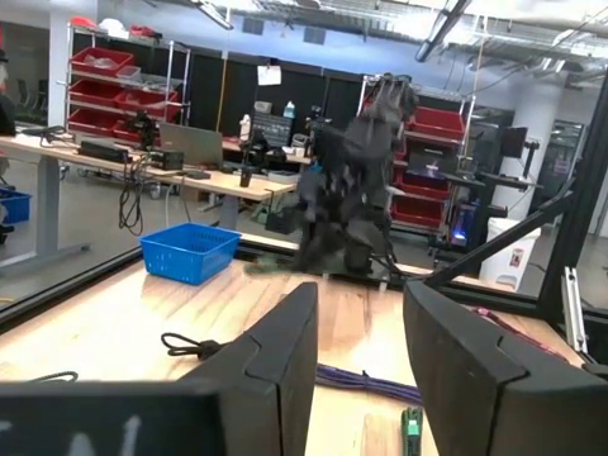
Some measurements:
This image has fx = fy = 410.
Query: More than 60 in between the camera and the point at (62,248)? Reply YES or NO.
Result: YES
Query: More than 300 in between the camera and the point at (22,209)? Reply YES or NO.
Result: NO
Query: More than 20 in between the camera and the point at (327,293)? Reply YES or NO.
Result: YES
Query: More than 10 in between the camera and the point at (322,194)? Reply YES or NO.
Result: YES
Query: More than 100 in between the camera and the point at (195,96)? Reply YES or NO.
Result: YES
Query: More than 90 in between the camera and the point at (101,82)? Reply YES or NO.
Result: YES
